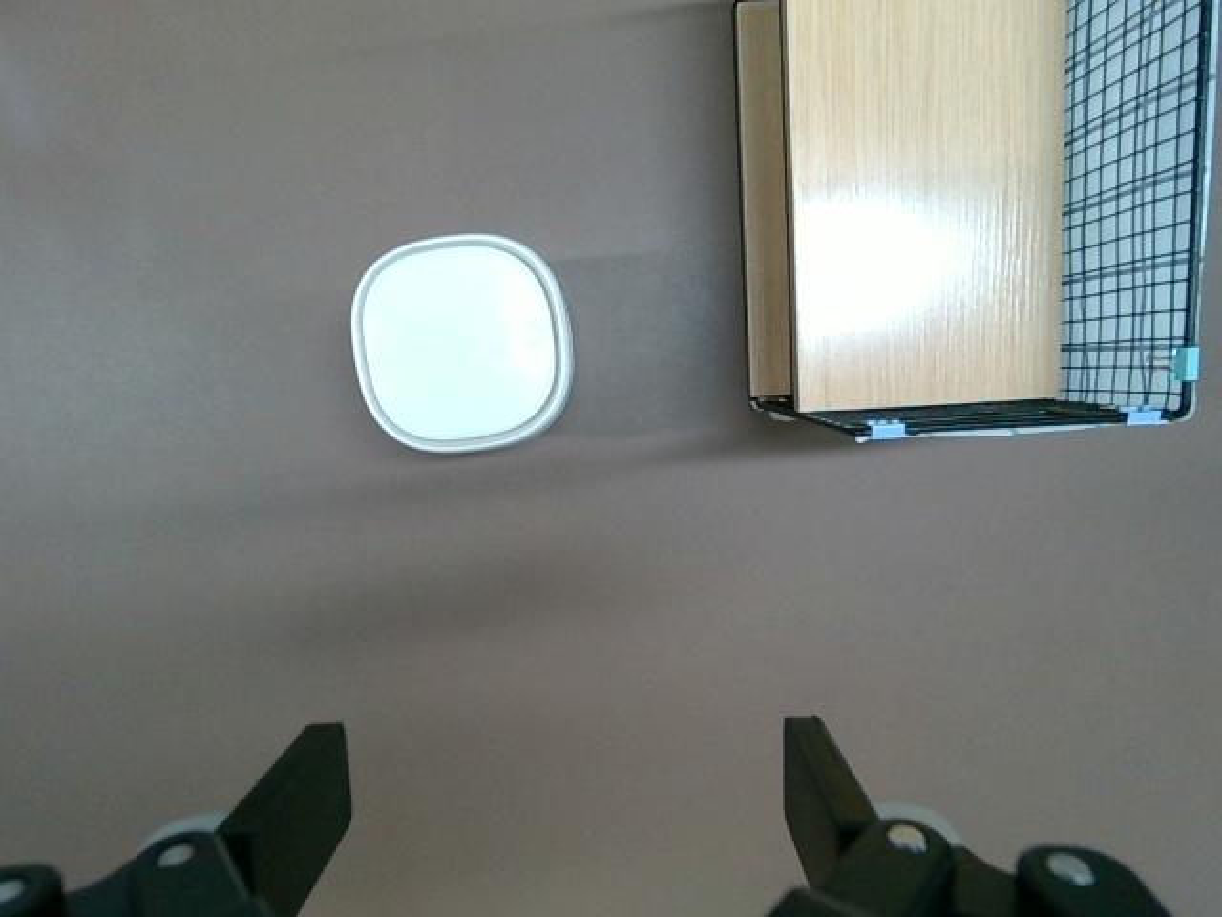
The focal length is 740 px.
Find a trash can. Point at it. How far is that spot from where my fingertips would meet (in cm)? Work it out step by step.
Where the fingertips would meet: at (573, 713), depth ≈ 15.5 cm
Trash can: at (463, 344), depth ≈ 44.5 cm
Ahead = object depth − fingertip depth = 44.5 − 15.5 = 29.0 cm
Right of the fingertips ≈ -8.5 cm
Down from the fingertips ≈ -12.3 cm
Straight-line distance = √(ahead² + right² + down²) = √(29.0² + (-8.5)² + (-12.3)²) = 32.6 cm
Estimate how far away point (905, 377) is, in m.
0.425
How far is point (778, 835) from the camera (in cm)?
63.3
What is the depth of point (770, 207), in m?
0.548
